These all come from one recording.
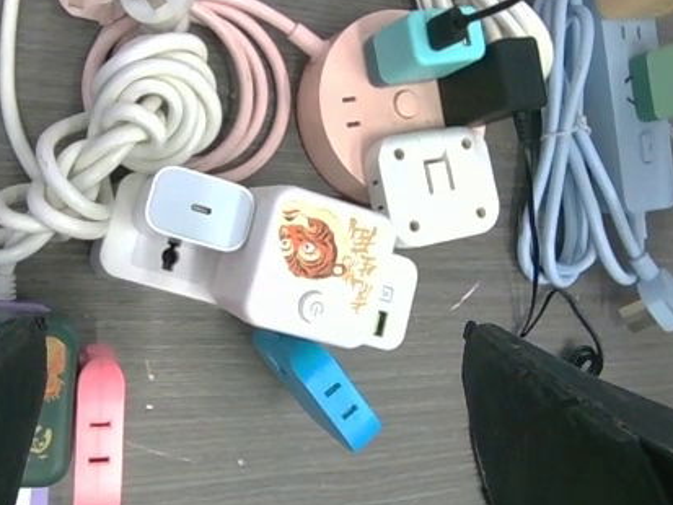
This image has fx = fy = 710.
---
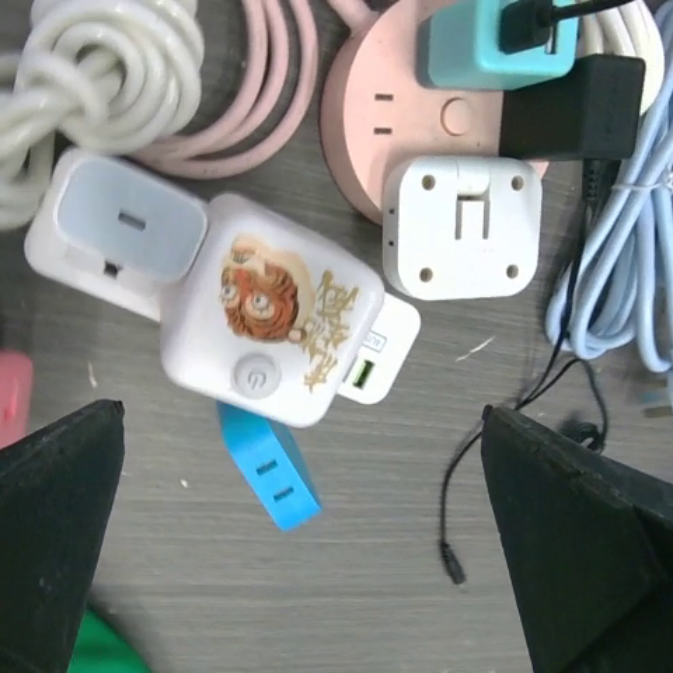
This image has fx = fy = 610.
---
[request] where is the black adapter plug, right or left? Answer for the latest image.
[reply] right
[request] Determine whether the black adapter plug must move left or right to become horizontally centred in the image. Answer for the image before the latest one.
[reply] left
